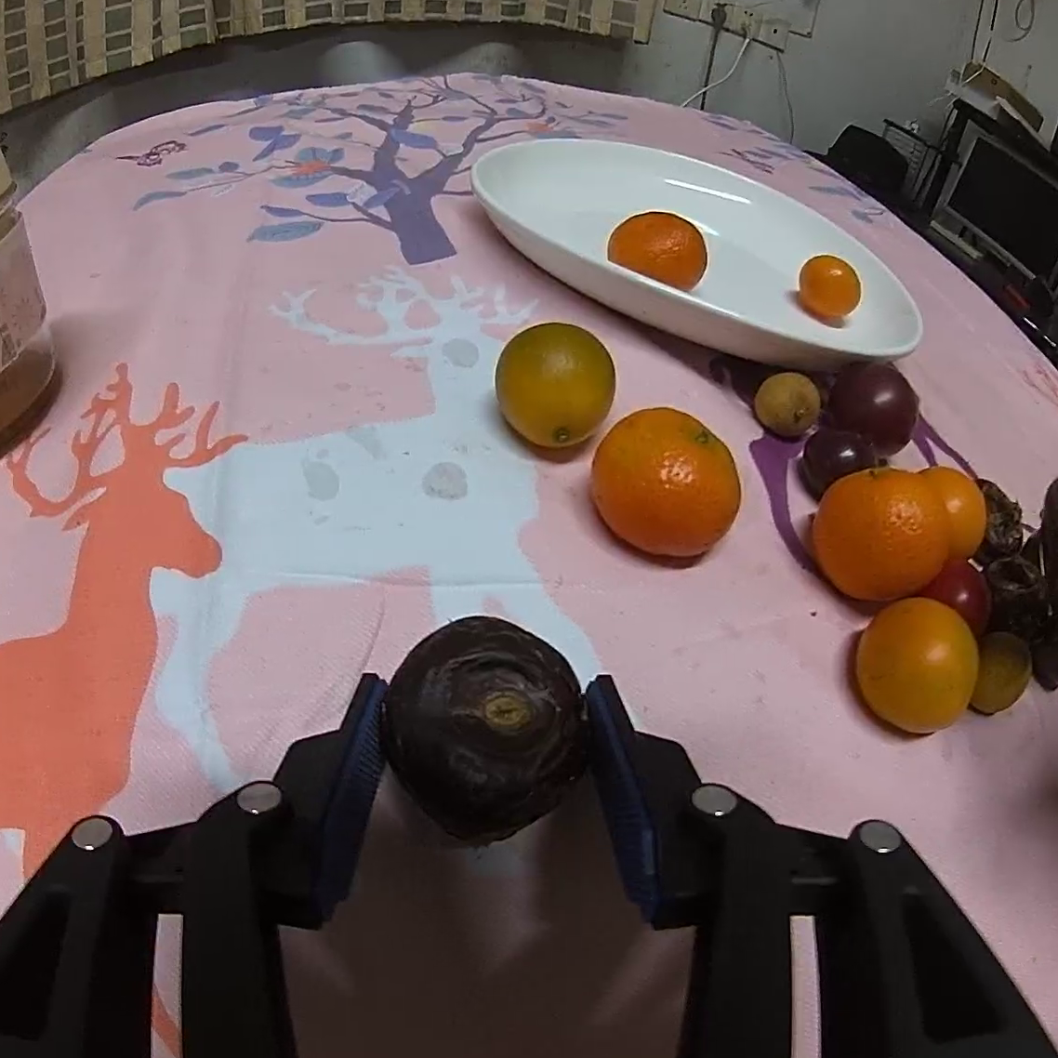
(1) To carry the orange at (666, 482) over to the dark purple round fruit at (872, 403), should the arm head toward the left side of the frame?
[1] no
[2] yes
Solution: [1]
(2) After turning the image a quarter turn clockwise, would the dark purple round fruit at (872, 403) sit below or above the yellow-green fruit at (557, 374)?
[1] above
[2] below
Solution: [2]
